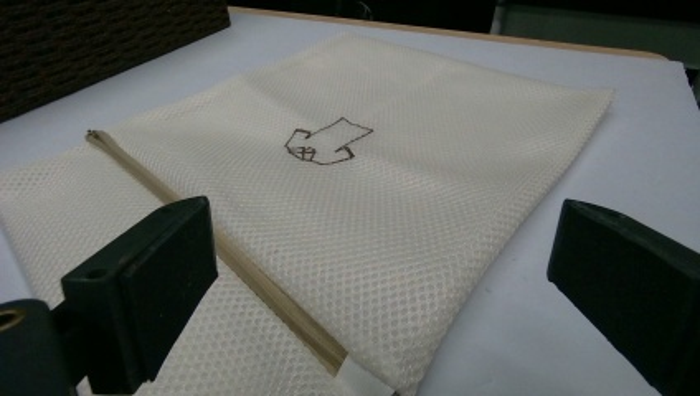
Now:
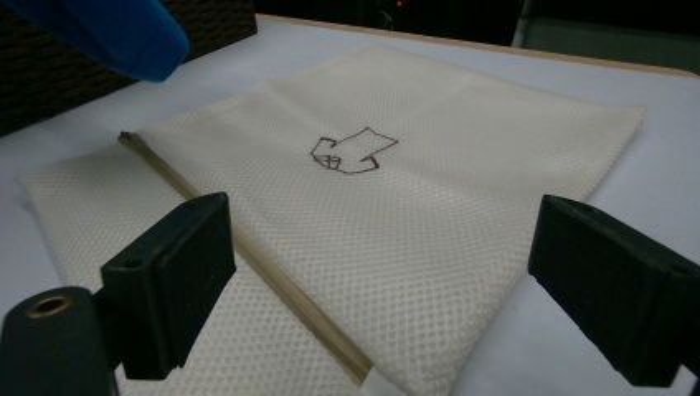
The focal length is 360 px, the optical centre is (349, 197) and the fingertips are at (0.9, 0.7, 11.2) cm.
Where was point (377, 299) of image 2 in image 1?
[350, 288]
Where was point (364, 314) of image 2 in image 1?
[337, 303]
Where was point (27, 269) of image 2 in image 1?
out of view
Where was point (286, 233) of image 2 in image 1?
[259, 226]
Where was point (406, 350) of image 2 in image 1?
[380, 337]
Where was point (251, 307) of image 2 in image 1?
[225, 302]
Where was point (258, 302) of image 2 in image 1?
[231, 297]
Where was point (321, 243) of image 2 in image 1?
[294, 235]
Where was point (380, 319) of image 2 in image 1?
[353, 307]
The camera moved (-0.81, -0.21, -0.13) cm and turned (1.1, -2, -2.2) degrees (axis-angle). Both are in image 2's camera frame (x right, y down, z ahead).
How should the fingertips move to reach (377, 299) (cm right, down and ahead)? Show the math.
Same point in image 1: (350, 288)
Lens distortion: small
With the camera's turn undone = (350, 288) rotated by (-1.1, 2, 2.2) degrees = (359, 296)
Shift in x = 359 − 377 = -18 px
Pixels from centre = 359 − 349 = 10 px
Depth = (focal length × move right − pixels from centre × move ahead) ÷ shift = (360 × (-0.81) − 10 × (-0.13)) ÷ (-18) = (-291.6 − (-1.3)) ÷ (-18) = -290.3 ÷ (-18) = 16.1 cm
Right of the camera = (x − centre x) × depth ÷ focal length = (377 − 349) × 16.1 ÷ 360 = 1.3 cm
Down from the camera = (y − centre y) × depth ÷ focal length = (299 − 197) × 16.1 ÷ 360 = 4.6 cm
From the fingertips = (right, down, depth) − fingertips = (1.3, 4.6, 16.1) − (0.9, 0.7, 11.2) = (0.4, 3.9, 4.9) cm
Would the fingertips close on that exact spot? no
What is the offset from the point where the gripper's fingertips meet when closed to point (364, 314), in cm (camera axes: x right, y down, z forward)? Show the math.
Same point in image 1: (337, 303)
Lens distortion: small
With the camera's turn undone = (337, 303) rotated by (-1.1, 2, 2.2) degrees = (345, 310)
Shift in x = 345 − 364 = -19 px
Pixels from centre = 345 − 349 = -4 px
Depth = (focal length × move right − pixels from centre × move ahead) ÷ shift = (360 × (-0.81) − (-4) × (-0.13)) ÷ (-19) = (-291.6 − 0.52) ÷ (-19) = -292.12 ÷ (-19) = 15.4 cm
Right of the camera = (x − centre x) × depth ÷ focal length = (364 − 349) × 15.4 ÷ 360 = 0.6 cm
Down from the camera = (y − centre y) × depth ÷ focal length = (314 − 197) × 15.4 ÷ 360 = 5.0 cm
From the fingertips = (right, down, depth) − fingertips = (0.6, 5.0, 15.4) − (0.9, 0.7, 11.2) = (-0.3, 4.3, 4.2) cm
Would the fingertips close on that exact spot? no
